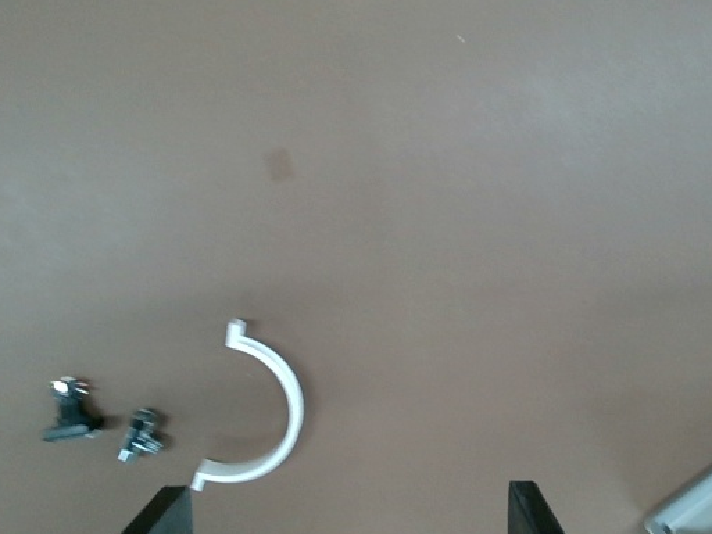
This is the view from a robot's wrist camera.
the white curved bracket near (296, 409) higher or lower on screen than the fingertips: higher
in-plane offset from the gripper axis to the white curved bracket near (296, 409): left 8.6 cm; down 9.8 cm
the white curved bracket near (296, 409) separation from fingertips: 42.3 cm
